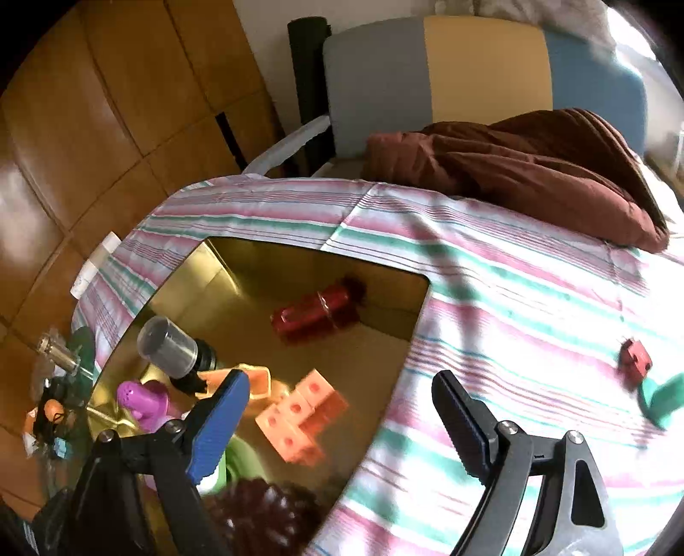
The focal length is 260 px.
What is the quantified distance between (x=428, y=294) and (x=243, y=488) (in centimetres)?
17.2

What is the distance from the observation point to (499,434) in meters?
0.064

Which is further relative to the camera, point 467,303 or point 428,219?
point 428,219

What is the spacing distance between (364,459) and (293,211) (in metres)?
0.333

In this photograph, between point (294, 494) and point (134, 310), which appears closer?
point (294, 494)

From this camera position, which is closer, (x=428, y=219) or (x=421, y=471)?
(x=421, y=471)

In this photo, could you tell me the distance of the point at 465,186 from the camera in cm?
30.5

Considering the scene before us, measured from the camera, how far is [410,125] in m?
0.692

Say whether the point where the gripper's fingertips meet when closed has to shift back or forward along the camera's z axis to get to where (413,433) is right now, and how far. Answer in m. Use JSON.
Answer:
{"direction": "forward", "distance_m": 0.026}

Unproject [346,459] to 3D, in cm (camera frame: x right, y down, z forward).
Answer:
(0.4, 11.2, 15.8)

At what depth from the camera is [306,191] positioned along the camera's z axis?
40.2 cm

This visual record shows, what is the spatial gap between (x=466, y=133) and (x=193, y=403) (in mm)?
603

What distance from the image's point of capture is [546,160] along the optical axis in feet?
0.796

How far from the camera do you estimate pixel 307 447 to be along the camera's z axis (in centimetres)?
15.3

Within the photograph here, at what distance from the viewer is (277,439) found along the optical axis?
156 mm

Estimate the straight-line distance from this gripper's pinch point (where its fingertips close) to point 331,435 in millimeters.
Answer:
76

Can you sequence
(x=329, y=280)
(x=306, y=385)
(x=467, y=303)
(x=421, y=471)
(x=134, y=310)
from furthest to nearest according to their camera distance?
(x=134, y=310) → (x=329, y=280) → (x=467, y=303) → (x=306, y=385) → (x=421, y=471)

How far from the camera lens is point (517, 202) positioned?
10.27 inches

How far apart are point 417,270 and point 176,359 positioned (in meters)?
0.239

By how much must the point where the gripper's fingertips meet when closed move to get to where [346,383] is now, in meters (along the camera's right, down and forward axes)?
(0.003, 0.029, 0.066)

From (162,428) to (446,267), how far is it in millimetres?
246

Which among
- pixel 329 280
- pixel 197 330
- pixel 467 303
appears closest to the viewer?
pixel 467 303

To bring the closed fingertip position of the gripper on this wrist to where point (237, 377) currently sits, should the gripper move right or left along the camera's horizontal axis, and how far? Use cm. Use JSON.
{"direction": "left", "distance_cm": 4.5}

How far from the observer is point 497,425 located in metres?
0.068

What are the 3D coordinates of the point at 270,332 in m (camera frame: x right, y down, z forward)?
(-0.066, 0.032, 0.243)

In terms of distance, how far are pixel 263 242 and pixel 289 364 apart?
120 mm

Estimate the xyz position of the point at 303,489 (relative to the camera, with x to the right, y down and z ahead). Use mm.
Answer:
(-26, 135, 150)
